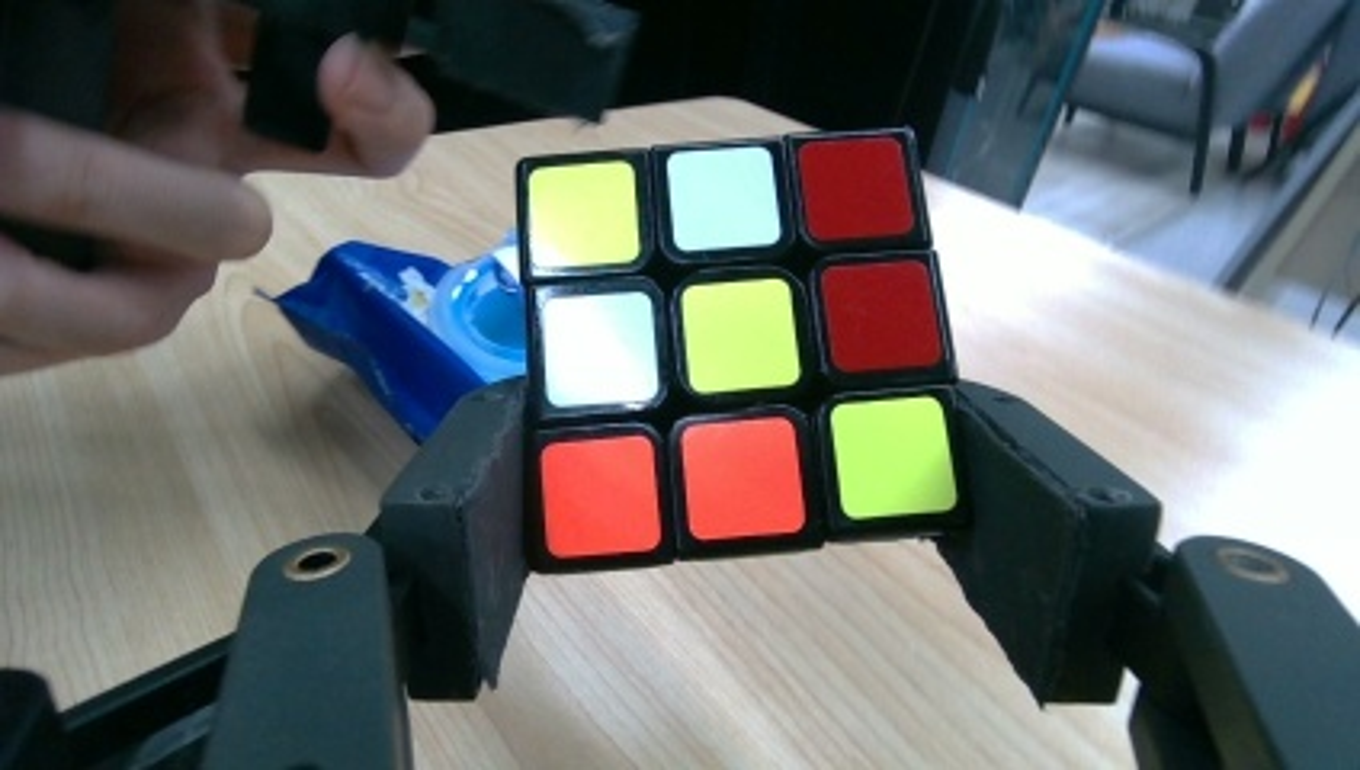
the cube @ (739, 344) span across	0.06 m
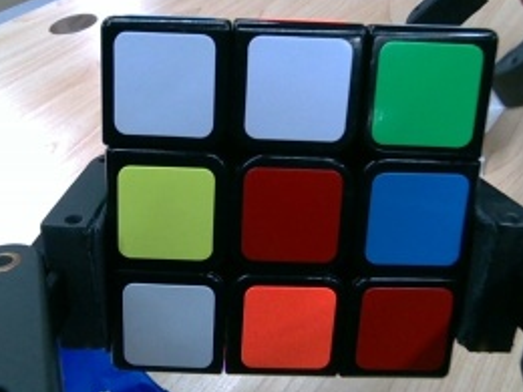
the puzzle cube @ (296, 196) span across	0.06 m
